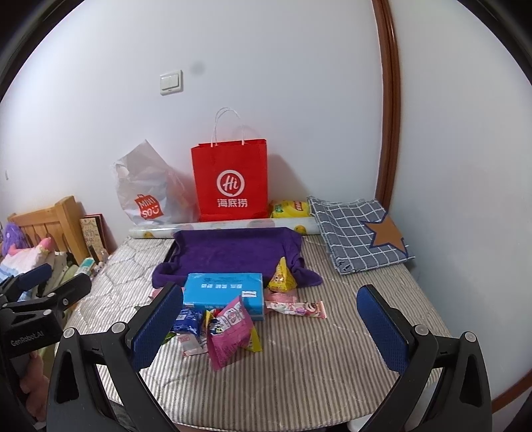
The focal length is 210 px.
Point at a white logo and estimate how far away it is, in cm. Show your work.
Location: (229, 182)
Endpoints: (216, 183), (244, 183)
Apparent span = 244 - 216 = 28 px
Actual span ≈ 8.6 cm
Distance = focal length × actual span / apparent span = 210 × 8.6 / 28 = 64.5 cm
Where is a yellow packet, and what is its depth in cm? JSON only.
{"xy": [283, 281], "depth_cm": 37.1}
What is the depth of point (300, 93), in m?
0.583
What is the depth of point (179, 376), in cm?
24.7
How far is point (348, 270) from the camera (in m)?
0.457
